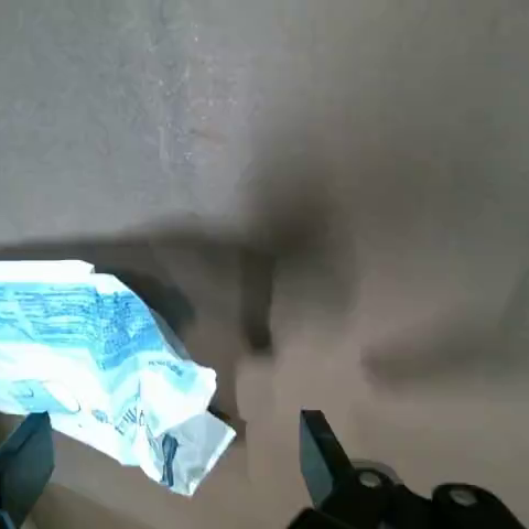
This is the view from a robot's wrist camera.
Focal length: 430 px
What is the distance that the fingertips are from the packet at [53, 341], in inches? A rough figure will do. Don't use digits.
Three inches
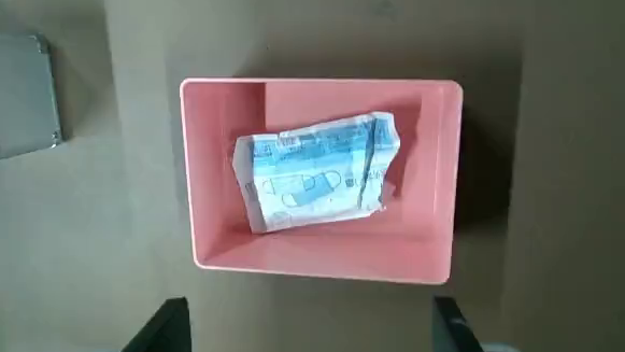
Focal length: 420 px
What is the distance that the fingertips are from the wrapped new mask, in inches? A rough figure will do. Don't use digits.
Sixteen inches
